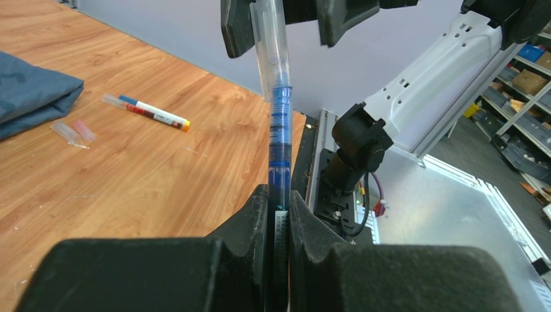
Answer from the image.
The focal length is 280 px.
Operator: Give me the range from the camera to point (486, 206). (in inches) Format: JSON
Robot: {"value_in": 28.3}
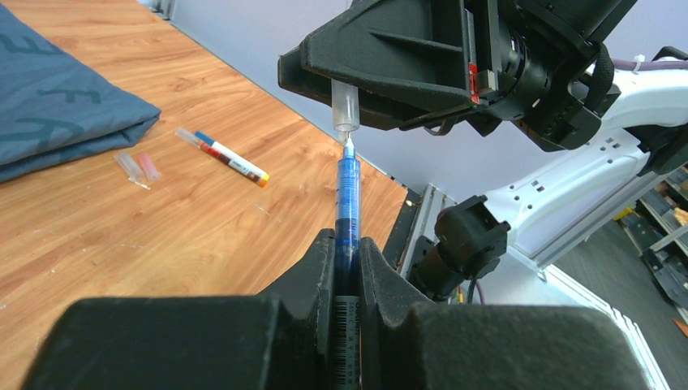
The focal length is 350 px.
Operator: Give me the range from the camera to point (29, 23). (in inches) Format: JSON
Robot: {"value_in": 19.8}
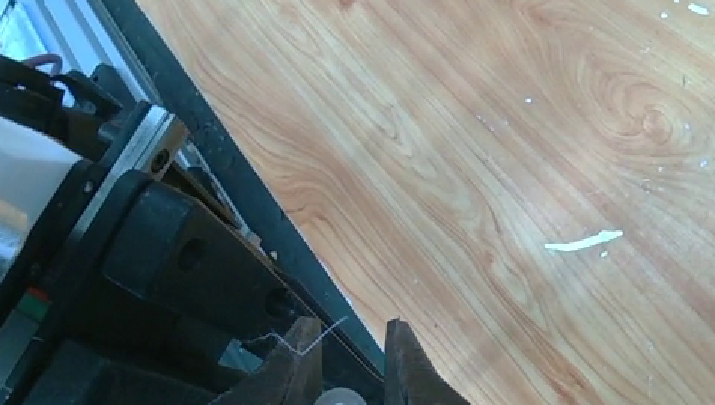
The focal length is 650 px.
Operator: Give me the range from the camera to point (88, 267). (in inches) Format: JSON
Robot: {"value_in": 5.1}
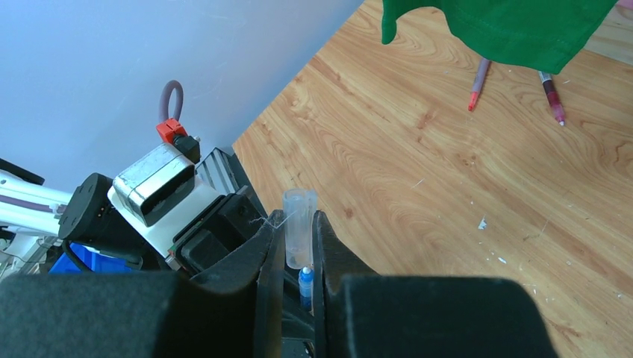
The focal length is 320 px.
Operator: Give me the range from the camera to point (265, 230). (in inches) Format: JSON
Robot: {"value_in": 4.5}
